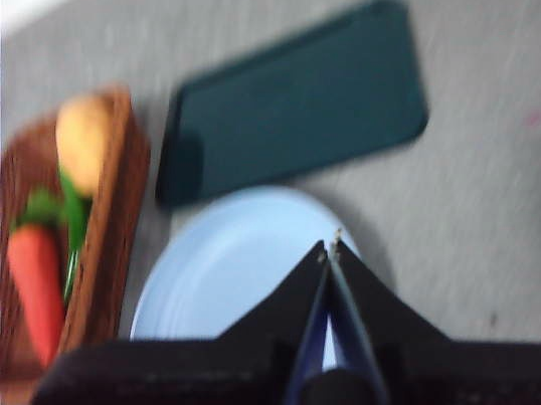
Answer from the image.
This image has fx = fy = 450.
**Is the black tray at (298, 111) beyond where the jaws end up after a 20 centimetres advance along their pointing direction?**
yes

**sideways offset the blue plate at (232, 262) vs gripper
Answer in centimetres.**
8 to the left

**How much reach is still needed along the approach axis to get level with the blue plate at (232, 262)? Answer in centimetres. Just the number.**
21

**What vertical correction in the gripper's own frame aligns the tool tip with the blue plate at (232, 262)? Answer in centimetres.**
14 down

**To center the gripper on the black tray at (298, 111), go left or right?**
left

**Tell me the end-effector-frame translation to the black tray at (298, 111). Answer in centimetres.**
3 to the left, 3 down and 28 forward

